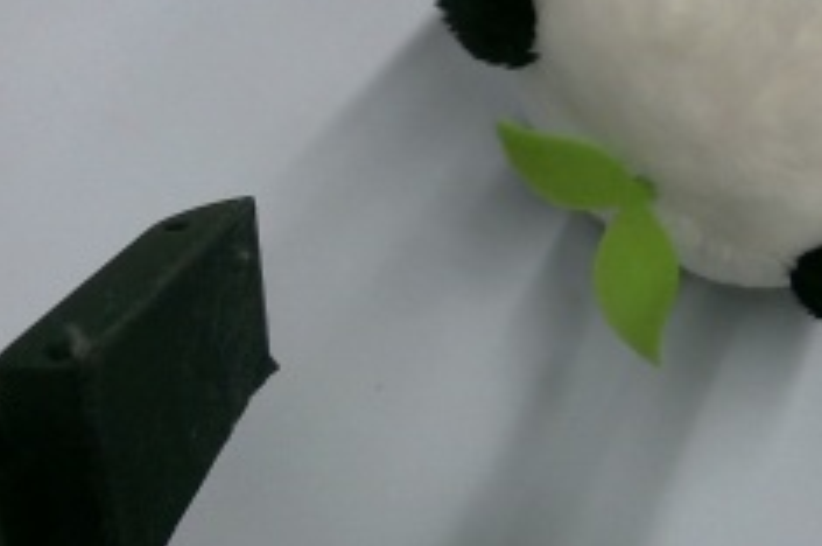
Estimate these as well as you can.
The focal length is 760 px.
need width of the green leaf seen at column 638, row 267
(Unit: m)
Around 0.017 m across.
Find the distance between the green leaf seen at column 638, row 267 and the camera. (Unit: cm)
Looks like 16.1 cm.
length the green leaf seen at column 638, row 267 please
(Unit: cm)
3.0 cm or so.
